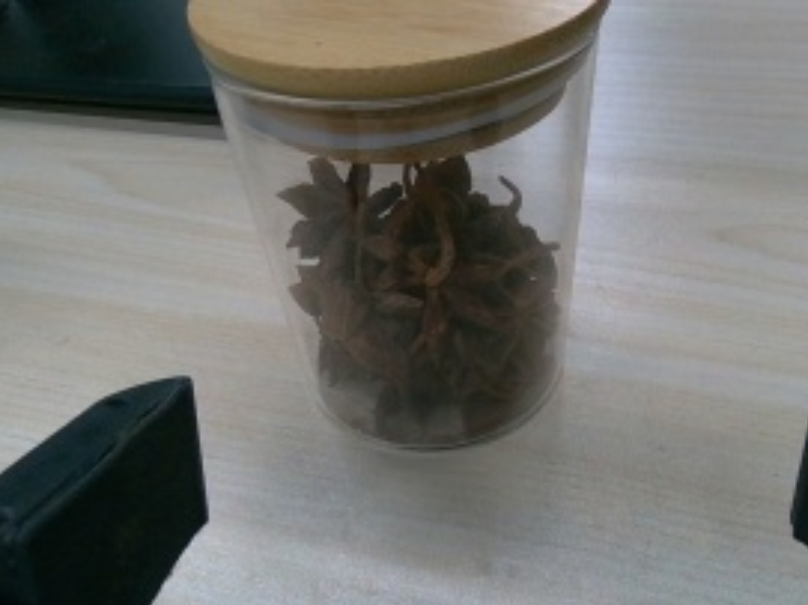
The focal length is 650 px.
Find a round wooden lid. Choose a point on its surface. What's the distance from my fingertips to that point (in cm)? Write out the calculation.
Where the fingertips would meet: pixel (485, 395), depth ≈ 11.2 cm
Round wooden lid: pixel (305, 49), depth ≈ 8.7 cm
Forward = object depth − fingertip depth = 8.7 − 11.2 = -2.5 cm
Right of the fingertips ≈ -2.6 cm
Down from the fingertips ≈ -4.8 cm
Straight-line distance = √(forward² + right² + down²) = √((-2.5)² + (-2.6)² + (-4.8)²) = 6.0 cm
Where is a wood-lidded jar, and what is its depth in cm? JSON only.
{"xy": [401, 102], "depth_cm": 8.6}
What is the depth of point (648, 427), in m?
0.14
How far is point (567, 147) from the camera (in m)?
0.11
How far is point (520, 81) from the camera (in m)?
0.09
